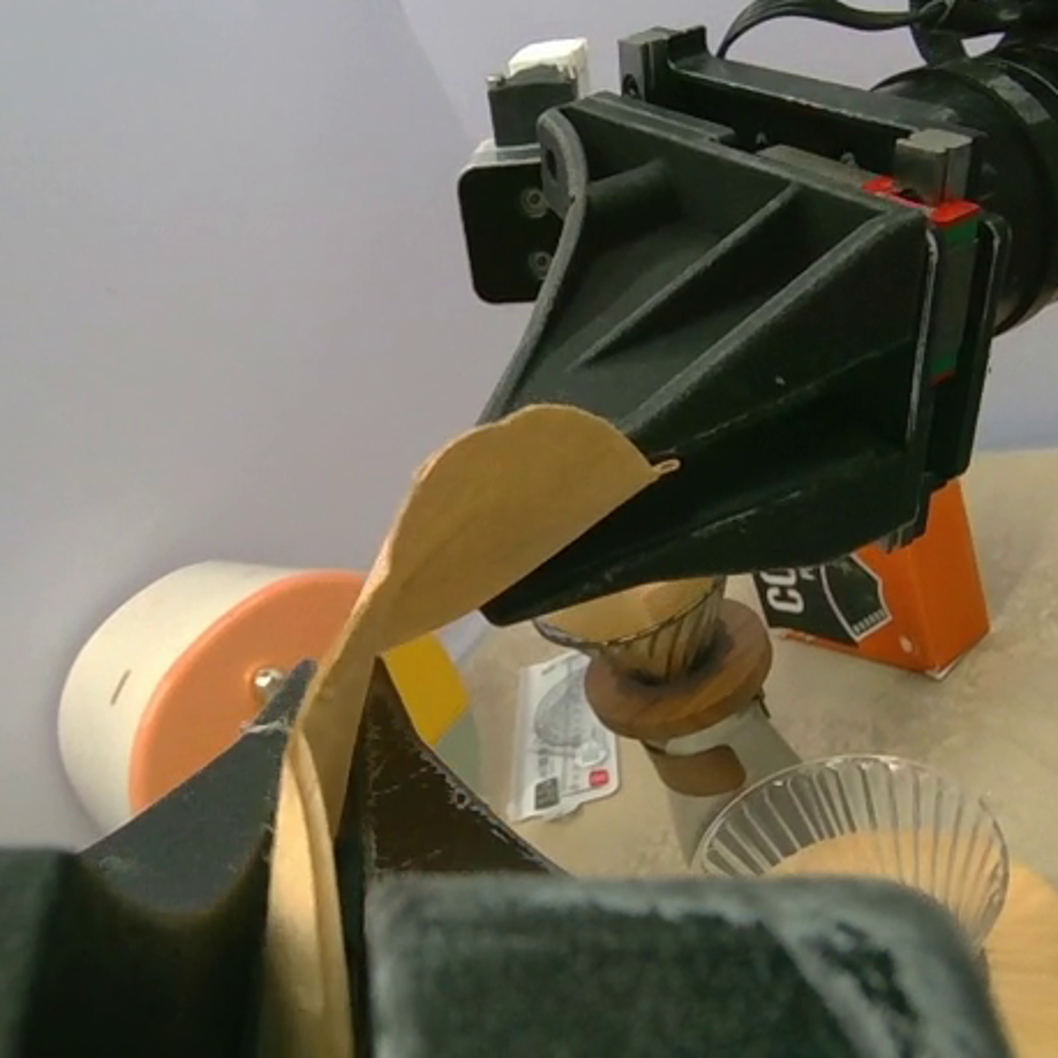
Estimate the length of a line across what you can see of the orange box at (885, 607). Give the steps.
Actual size ~ 12.2 cm
Opposite edges: (808, 644), (975, 565)
Apparent size = sqrt((975 - 808)**2 + (644 - 565)**2) = 185 px
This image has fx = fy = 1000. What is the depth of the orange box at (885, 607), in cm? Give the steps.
Distance = focal length * actual size / apparent size = 1000 * 12.2 / 185 = 65.9 cm
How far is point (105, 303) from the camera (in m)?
0.728
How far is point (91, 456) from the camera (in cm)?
72.1
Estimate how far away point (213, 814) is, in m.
0.087
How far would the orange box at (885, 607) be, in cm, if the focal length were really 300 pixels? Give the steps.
Distance = focal length * actual size / apparent size = 300 * 12.2 / 185 = 19.8 cm
